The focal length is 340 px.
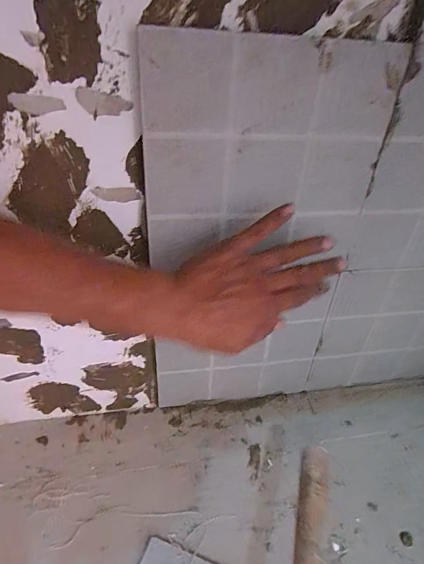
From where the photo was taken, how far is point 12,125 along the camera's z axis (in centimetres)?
31.8

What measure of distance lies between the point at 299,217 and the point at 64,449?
0.462 m

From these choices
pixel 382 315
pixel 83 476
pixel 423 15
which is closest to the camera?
pixel 423 15

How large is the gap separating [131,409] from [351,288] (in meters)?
0.390

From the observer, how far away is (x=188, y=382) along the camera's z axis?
0.535 m

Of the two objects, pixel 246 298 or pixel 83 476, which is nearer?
pixel 246 298

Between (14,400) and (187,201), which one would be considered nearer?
(187,201)

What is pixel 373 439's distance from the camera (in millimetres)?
535

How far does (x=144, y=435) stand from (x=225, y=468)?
13.0 centimetres

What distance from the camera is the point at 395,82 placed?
1.091ft

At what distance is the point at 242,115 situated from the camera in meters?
0.324

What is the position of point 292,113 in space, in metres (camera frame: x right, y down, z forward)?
(0.078, -0.163, 0.332)

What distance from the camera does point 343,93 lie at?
1.080 ft

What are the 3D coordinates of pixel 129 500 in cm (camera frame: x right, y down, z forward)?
(-10.8, 28.5, 44.5)

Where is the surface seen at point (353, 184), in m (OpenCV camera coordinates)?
(0.160, -0.111, 0.389)

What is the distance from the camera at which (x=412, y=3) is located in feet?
1.039

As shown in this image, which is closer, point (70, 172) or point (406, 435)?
point (70, 172)

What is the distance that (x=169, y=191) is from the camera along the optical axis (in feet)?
1.184

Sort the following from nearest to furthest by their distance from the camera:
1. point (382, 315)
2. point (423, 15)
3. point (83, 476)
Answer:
point (423, 15) → point (83, 476) → point (382, 315)

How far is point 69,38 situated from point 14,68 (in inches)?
2.15

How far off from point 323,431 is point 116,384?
0.334 m

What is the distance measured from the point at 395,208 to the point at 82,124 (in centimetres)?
36.0

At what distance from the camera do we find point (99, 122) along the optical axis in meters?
0.328
